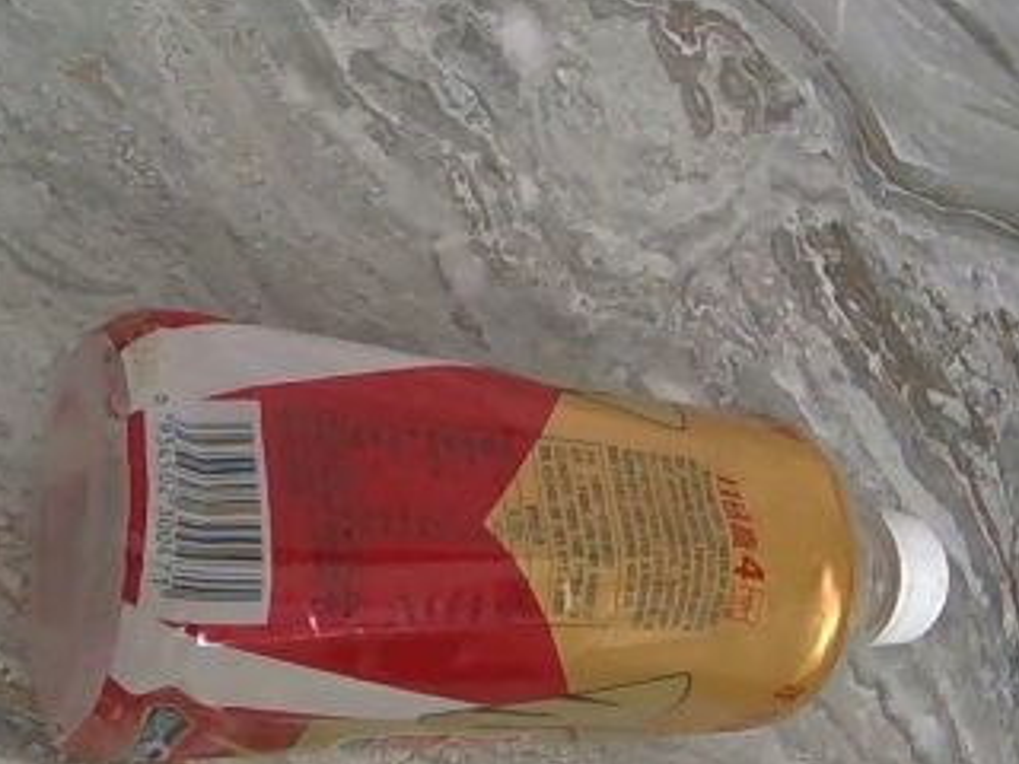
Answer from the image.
Measured from the camera, the amber bottle is 18.8 centimetres away.
The amber bottle is roughly 6.0 centimetres across.
